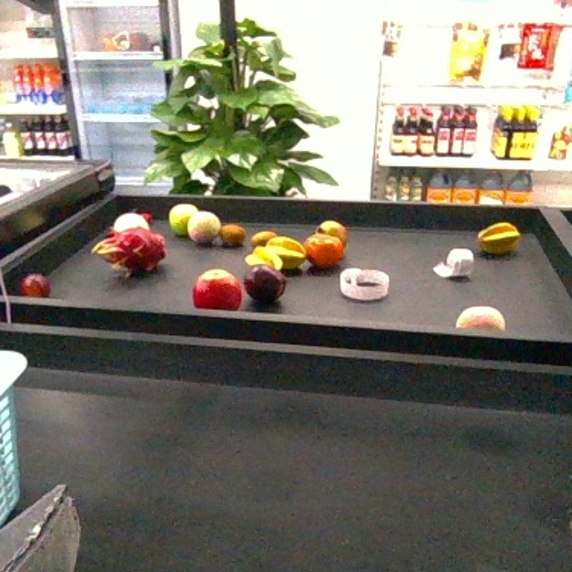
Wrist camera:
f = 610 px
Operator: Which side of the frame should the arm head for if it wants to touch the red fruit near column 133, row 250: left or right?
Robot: left
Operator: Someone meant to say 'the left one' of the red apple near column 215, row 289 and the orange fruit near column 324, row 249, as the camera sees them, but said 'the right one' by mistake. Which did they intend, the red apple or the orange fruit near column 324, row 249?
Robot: the red apple
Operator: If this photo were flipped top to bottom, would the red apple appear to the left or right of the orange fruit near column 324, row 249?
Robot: left
